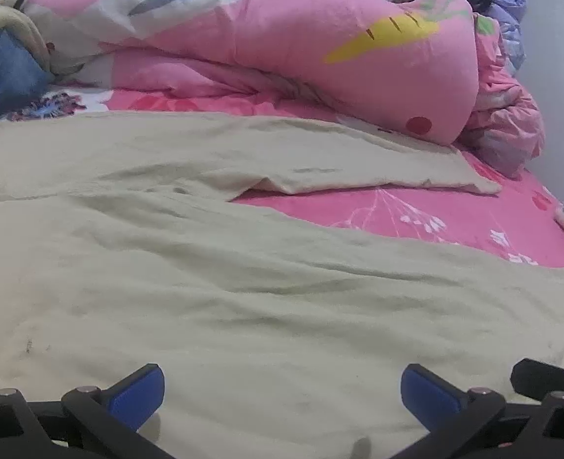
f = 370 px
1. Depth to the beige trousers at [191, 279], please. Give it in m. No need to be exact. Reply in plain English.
The beige trousers at [191, 279] has a depth from the camera of 0.23 metres.
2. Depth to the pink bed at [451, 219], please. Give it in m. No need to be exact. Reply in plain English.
The pink bed at [451, 219] has a depth from the camera of 0.41 metres.
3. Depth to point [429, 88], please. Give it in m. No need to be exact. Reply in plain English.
Point [429, 88] has a depth from the camera of 0.55 metres.
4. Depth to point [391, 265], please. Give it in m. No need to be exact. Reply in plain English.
Point [391, 265] has a depth from the camera of 0.29 metres.
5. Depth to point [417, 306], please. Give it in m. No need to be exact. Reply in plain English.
Point [417, 306] has a depth from the camera of 0.26 metres.
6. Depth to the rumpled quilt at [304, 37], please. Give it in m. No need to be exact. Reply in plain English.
The rumpled quilt at [304, 37] has a depth from the camera of 0.51 metres.
